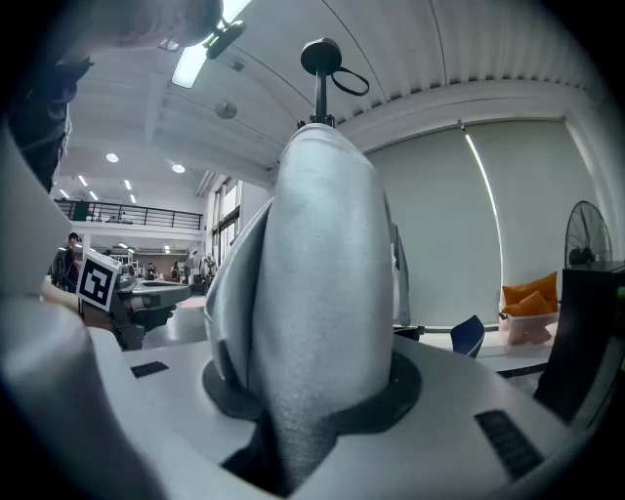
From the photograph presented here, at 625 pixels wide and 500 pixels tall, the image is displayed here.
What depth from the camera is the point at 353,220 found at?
0.200 ft

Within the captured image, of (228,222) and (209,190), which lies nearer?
(228,222)

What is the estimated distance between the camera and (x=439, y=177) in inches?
44.09

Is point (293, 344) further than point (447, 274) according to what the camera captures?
No

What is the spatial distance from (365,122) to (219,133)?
1804 mm

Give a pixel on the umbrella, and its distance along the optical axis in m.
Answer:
[322,273], 0.057 m

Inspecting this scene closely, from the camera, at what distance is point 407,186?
4.369ft

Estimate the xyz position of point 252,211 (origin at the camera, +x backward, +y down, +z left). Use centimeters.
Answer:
(-286.1, -81.6, 125.6)

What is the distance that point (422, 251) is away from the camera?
4.106ft

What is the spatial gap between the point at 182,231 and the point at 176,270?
162.1 cm

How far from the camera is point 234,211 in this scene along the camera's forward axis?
3.927m

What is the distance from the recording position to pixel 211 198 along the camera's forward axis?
17.470ft

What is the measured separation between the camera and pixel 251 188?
9.618ft

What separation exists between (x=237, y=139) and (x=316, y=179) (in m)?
2.333

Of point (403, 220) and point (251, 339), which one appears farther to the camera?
point (403, 220)

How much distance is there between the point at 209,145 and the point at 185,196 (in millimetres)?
5230

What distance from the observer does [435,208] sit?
3.842ft

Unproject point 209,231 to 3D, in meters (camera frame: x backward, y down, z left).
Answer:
(-5.167, -0.760, 4.154)
